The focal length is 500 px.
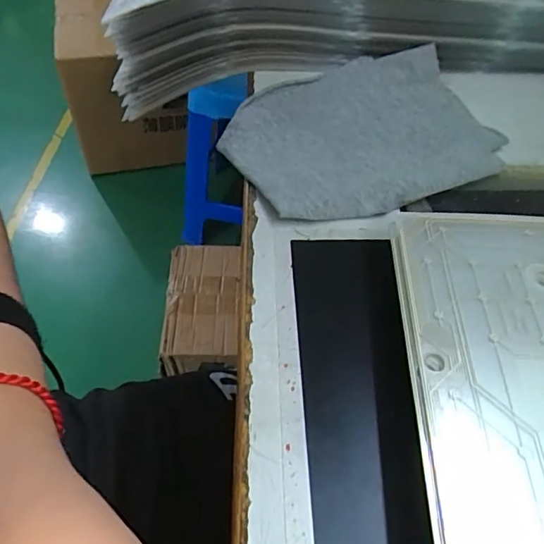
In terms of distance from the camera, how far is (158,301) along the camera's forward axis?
1.252m

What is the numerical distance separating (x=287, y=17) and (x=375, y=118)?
9.3 centimetres

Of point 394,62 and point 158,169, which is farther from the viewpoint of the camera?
point 158,169

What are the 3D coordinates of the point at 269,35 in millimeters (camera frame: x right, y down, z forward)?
(-2, -165, 347)

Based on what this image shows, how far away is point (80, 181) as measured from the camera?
5.098 ft

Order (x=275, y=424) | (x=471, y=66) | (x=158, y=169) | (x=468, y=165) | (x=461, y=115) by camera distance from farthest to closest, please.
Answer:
1. (x=158, y=169)
2. (x=471, y=66)
3. (x=461, y=115)
4. (x=468, y=165)
5. (x=275, y=424)

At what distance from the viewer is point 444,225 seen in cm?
22.6

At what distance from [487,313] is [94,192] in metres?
1.511

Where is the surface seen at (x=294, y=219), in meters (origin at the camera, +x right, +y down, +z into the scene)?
(0.012, -0.027, 0.257)

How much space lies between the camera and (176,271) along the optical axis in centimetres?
108.3

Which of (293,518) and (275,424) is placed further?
(275,424)

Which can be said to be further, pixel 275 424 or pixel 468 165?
pixel 468 165

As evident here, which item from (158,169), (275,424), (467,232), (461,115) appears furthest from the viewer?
(158,169)

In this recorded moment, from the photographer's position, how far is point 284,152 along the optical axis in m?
0.286

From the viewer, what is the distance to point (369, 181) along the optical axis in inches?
10.66

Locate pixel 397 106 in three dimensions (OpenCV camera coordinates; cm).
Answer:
(8.4, -11.1, 33.3)

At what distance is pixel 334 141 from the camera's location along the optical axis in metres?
0.299

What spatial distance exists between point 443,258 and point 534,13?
23.0 cm

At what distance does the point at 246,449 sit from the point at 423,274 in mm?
100

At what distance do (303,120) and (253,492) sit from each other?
22.0 centimetres

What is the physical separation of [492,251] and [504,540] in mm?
117

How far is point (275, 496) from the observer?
0.567 ft

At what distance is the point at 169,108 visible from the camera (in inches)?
53.96
